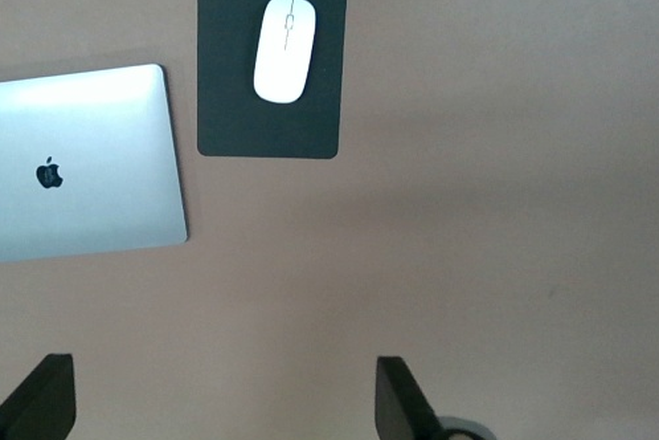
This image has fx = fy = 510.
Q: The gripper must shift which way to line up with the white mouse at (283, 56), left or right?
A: Measured against the claw, the white mouse at (283, 56) lies right.
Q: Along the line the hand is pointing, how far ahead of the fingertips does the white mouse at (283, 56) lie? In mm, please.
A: Ignoring sideways offset, the white mouse at (283, 56) is ahead of the fingertips along the gripper's pointing direction by 411 mm.
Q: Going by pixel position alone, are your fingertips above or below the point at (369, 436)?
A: The fingertips appear above the point at (369, 436) in the shot.
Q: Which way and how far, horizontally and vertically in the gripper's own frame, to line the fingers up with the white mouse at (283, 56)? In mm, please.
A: The in-plane displacement from the gripper axis to the white mouse at (283, 56) amounts to 39 mm right and 171 mm up.
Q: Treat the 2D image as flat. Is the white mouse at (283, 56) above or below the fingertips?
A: In the 2D image, the white mouse at (283, 56) is above the fingertips.
